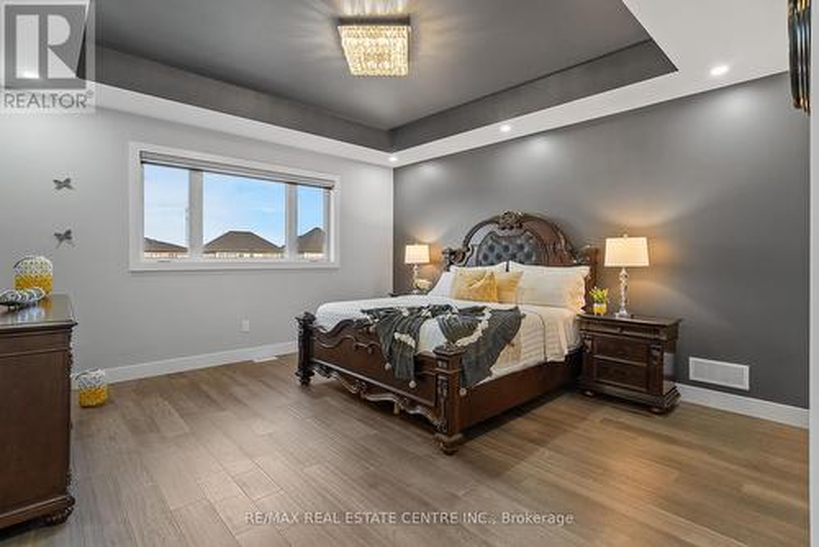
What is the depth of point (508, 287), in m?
3.848
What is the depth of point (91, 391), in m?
3.009
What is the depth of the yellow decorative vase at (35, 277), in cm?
243.4
